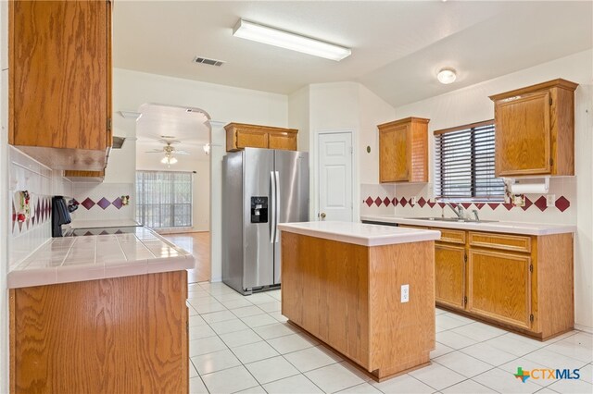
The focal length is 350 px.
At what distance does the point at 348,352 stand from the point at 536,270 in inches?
67.0

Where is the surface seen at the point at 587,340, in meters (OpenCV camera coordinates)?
(2.35, 1.16, 2.83)

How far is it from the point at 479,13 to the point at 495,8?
12 cm

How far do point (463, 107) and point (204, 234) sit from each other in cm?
886

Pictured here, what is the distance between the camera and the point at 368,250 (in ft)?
7.20

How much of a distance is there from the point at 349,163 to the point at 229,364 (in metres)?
3.06

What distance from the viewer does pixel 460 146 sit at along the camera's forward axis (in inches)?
166

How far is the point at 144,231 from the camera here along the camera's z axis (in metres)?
2.80

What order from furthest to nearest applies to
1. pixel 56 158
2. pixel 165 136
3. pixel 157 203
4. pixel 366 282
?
1. pixel 157 203
2. pixel 165 136
3. pixel 366 282
4. pixel 56 158

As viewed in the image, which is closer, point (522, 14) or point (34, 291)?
point (34, 291)

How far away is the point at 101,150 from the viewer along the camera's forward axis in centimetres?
145

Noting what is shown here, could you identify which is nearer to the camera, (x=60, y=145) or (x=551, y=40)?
(x=60, y=145)

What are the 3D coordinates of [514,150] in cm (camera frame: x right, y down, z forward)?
(201, -43, 324)

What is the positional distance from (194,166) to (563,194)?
1030cm

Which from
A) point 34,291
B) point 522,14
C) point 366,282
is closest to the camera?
point 34,291

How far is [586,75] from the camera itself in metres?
3.04

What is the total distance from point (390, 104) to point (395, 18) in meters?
1.98

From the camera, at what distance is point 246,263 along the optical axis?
4297 mm

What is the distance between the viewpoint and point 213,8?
294 centimetres

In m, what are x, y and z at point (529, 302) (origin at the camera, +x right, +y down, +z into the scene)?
(1.90, 0.86, 2.87)

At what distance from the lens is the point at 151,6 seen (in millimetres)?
2891

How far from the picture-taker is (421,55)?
153 inches
